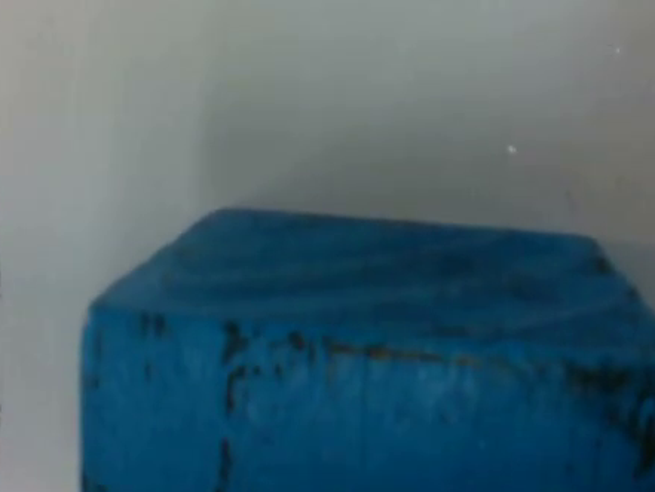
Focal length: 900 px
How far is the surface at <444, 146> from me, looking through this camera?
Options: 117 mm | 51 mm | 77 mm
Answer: 117 mm
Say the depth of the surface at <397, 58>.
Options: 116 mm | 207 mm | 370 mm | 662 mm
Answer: 116 mm
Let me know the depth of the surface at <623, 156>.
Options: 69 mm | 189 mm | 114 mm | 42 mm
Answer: 114 mm
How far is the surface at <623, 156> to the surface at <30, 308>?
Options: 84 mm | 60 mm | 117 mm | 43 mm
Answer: 84 mm
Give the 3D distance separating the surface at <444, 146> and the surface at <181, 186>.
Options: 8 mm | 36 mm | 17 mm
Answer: 36 mm
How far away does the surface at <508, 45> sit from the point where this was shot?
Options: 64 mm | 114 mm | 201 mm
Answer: 114 mm
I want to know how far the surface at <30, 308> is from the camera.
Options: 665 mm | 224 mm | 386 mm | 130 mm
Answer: 130 mm
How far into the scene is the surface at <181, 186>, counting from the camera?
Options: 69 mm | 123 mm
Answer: 123 mm
